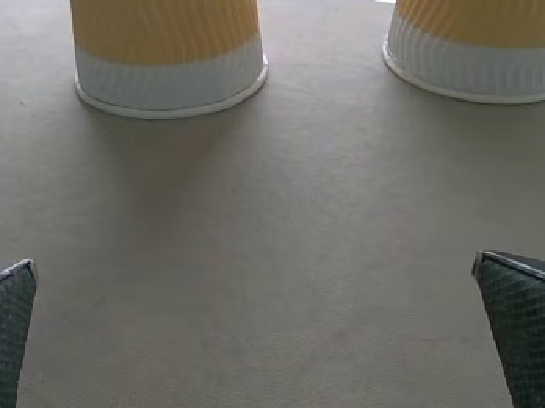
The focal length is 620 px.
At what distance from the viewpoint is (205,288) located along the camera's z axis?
15.1 cm

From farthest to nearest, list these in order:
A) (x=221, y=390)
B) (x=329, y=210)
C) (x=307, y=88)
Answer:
(x=307, y=88), (x=329, y=210), (x=221, y=390)

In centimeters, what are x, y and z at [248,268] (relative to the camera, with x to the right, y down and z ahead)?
(-0.6, 1.6, 15.7)

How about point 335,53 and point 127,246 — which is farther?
point 335,53

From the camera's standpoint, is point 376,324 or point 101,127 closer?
point 376,324

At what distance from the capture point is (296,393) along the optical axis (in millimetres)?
131

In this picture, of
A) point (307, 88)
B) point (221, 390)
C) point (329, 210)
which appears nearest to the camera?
point (221, 390)

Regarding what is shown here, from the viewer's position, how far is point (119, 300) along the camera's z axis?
0.147m

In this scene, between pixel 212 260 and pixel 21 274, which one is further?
pixel 212 260

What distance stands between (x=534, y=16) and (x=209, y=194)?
0.121 meters

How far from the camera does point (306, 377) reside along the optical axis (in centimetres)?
13.4

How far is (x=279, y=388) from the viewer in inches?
5.16

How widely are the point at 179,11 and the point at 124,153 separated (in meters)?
0.049

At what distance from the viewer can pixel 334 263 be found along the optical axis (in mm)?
160

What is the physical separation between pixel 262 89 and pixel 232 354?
4.57 inches

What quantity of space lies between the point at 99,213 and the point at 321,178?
0.066 m

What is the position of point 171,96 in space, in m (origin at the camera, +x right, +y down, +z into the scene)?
(-0.034, -0.037, 0.209)

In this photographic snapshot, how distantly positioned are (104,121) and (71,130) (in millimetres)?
12

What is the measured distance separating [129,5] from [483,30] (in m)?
0.116

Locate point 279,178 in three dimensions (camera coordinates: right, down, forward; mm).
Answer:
(2, -7, 186)

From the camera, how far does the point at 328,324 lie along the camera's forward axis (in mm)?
145

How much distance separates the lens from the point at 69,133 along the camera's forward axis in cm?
20.4

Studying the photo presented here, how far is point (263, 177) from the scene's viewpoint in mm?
187
